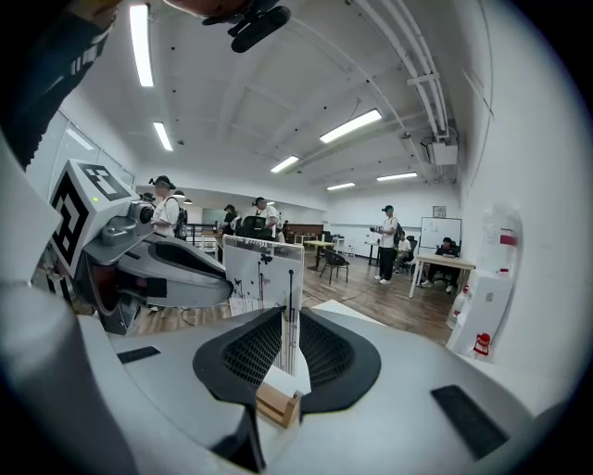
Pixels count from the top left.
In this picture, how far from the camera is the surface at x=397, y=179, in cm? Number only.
387.6
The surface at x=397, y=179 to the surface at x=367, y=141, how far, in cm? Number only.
201.3
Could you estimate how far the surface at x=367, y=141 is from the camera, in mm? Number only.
2785
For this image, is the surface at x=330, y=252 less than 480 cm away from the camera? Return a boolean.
true
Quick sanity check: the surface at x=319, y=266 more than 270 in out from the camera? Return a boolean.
false
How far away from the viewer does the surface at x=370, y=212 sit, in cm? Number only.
489.9
